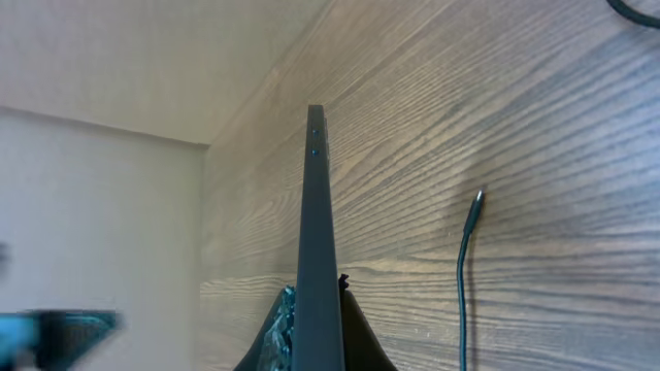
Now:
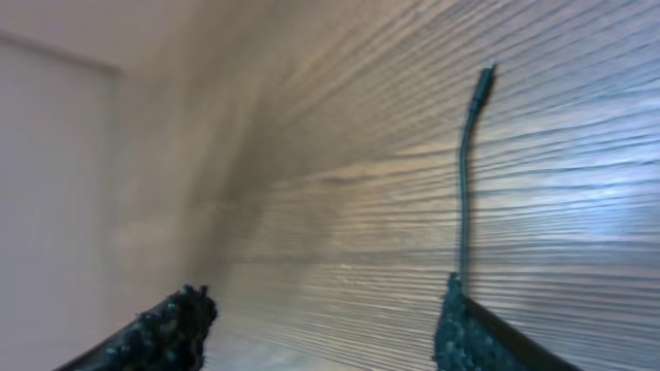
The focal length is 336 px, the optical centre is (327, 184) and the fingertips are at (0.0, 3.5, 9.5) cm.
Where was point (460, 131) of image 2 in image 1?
[461, 245]
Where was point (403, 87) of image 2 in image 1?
[418, 199]
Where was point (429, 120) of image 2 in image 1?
[438, 231]
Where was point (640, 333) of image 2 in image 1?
out of view
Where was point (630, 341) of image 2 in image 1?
out of view
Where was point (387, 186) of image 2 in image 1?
[408, 282]
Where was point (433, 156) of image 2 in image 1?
[442, 263]
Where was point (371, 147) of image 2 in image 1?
[395, 247]
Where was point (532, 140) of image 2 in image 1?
[515, 263]
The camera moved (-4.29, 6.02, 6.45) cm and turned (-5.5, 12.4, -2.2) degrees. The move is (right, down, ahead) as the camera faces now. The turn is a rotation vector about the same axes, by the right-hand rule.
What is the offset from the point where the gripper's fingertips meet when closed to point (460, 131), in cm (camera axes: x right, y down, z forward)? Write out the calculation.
Same point in image 1: (461, 245)
Lens distortion: small
Without the rotation = (461, 245) rotated by (5.5, -12.4, 2.2) degrees = (379, 213)
Parallax in y = 213 − 131 = 82 px
Pixels from centre = 213 − 184 = 29 px
Depth = (focal length × move down − pixels from centre × move ahead) / parallax = (336 × 6.02 − 29 × 6.45) / 82 = (2022.72 − 187.05) / 82 = 1835.67 / 82 = 22.4 cm
Right of the camera = (x − centre x) × depth / focal length = (460 − 327) × 22.4 / 336 = 8.9 cm
Down from the camera = (y − centre y) × depth / focal length = (131 − 184) × 22.4 / 336 = -3.5 cm
Offset = (right, down, depth) − fingertips = (8.9, -3.5, 22.4) − (0.0, 3.5, 9.5) = (8.9, -7.0, 12.9) cm
Between the fingers? no
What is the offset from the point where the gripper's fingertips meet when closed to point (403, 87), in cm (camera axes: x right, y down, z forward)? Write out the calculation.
Same point in image 1: (418, 199)
Lens distortion: small
Without the rotation = (418, 199) rotated by (5.5, -12.4, 2.2) degrees = (343, 169)
Parallax in y = 169 − 87 = 82 px
Pixels from centre = 169 − 184 = -15 px
Depth = (focal length × move down − pixels from centre × move ahead) / parallax = (336 × 6.02 − (-15) × 6.45) / 82 = (2022.72 − (-96.75)) / 82 = 2119.47 / 82 = 25.8 cm
Right of the camera = (x − centre x) × depth / focal length = (403 − 327) × 25.8 / 336 = 5.8 cm
Down from the camera = (y − centre y) × depth / focal length = (87 − 184) × 25.8 / 336 = -7.4 cm
Offset = (right, down, depth) − fingertips = (5.8, -7.4, 25.8) − (0.0, 3.5, 9.5) = (5.8, -10.9, 16.3) cm
Between the fingers? no
